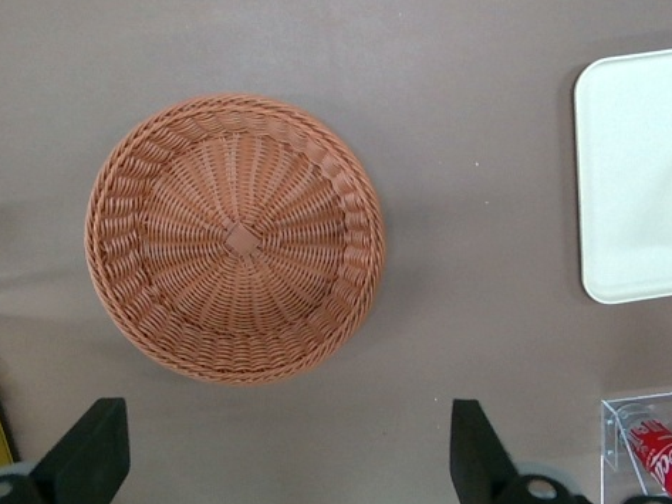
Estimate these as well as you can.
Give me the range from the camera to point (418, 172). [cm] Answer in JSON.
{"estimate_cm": 58.1}
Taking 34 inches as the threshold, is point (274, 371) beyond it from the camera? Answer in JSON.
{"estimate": false}
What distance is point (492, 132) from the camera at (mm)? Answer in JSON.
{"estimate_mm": 572}
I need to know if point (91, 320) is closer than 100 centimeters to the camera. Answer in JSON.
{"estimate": true}
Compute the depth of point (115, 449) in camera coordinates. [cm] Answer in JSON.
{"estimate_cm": 14.3}
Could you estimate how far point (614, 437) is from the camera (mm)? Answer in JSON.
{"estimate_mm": 657}
